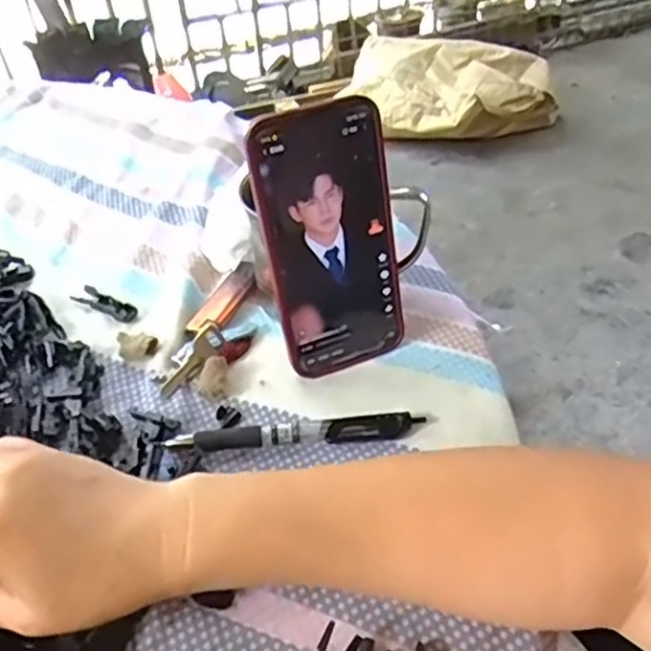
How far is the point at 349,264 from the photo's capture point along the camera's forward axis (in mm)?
416

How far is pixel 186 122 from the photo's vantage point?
715mm

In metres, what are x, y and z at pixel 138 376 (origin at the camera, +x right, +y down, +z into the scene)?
(-0.119, 0.033, 0.448)

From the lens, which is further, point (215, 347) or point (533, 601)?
point (215, 347)

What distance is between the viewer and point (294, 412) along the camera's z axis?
420mm

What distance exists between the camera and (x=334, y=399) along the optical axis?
1.395 feet

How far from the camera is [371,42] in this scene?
8.808ft

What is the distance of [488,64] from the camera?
2.38 metres

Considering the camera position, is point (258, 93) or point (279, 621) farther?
point (258, 93)

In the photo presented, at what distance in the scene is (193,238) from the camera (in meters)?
0.54

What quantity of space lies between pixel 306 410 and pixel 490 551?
0.16 metres

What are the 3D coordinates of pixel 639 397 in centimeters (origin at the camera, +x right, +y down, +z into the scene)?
(66.1, 15.2, 148.1)

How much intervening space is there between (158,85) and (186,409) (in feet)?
7.82

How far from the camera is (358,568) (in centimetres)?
29.4

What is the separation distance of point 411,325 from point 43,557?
0.27 meters

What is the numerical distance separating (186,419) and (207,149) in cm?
31.8

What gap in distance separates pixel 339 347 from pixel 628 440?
114.9cm

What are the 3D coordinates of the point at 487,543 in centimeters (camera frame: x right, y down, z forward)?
(6.7, 9.0, 28.9)

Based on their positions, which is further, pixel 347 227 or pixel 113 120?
pixel 113 120

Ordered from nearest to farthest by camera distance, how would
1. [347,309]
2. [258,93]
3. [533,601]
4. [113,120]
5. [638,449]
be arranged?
1. [533,601]
2. [347,309]
3. [113,120]
4. [638,449]
5. [258,93]

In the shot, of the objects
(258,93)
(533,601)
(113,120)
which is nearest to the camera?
(533,601)

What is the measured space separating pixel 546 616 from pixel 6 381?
33.5cm

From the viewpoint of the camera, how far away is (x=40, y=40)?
2.30 metres
